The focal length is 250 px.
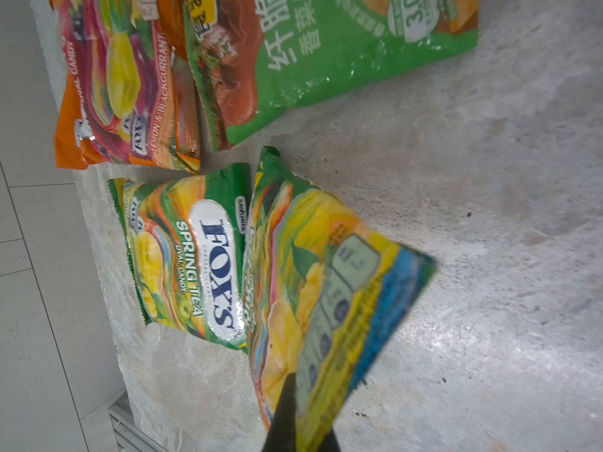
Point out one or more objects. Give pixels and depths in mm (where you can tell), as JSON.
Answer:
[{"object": "orange-and-magenta packet", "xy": [122, 89], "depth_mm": 184}, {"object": "green-and-yellow snack packet", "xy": [322, 281]}, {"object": "green packet", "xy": [337, 59], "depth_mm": 119}]

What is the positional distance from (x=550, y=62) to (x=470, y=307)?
0.104 metres

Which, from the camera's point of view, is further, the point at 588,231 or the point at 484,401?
the point at 484,401

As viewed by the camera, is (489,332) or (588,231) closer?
(588,231)

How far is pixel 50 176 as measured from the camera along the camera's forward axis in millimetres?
321

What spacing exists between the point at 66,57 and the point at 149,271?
15.7cm

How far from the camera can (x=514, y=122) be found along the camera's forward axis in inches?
4.43

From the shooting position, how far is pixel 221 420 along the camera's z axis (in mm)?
262

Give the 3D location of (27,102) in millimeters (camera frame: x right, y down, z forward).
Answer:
(-323, -136, 299)

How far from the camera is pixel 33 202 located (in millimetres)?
310

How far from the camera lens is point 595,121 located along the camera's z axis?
4.01 inches

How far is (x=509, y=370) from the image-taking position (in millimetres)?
129

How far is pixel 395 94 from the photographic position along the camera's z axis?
0.430 ft

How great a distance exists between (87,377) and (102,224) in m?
0.254

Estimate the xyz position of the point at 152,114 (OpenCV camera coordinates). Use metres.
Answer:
(-0.105, -0.072, 0.179)

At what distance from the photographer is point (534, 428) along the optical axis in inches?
5.05

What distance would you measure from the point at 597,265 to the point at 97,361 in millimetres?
554
